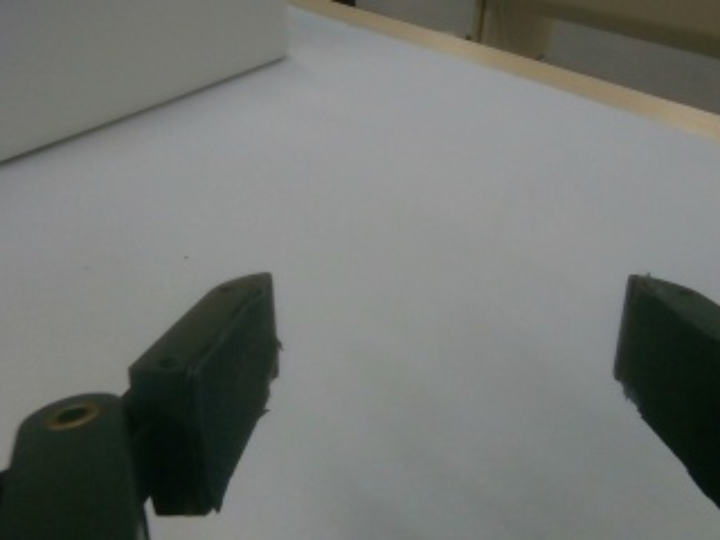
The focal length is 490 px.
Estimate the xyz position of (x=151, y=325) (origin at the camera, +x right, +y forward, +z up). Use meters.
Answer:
(-0.095, 0.234, -0.026)

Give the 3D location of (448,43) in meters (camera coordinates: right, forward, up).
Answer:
(0.098, 0.525, 0.246)

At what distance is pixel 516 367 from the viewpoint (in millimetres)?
205

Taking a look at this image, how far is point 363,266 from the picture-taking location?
25.4 cm

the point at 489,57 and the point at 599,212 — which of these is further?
the point at 489,57

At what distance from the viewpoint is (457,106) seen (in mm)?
374

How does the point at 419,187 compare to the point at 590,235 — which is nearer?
the point at 590,235

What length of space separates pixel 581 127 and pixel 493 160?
0.085 metres

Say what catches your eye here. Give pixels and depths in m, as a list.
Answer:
- bin [93,61]: 0.332 m

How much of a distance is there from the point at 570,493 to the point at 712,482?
109mm

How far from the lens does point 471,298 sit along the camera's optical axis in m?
0.235

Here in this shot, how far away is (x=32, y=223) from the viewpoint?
0.949 ft

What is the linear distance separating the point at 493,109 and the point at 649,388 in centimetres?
32.3

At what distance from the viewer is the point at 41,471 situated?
0.184 feet

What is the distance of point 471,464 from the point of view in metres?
0.178

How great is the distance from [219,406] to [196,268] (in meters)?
0.196

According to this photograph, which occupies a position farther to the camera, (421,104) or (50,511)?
(421,104)

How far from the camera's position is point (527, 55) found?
2037 millimetres
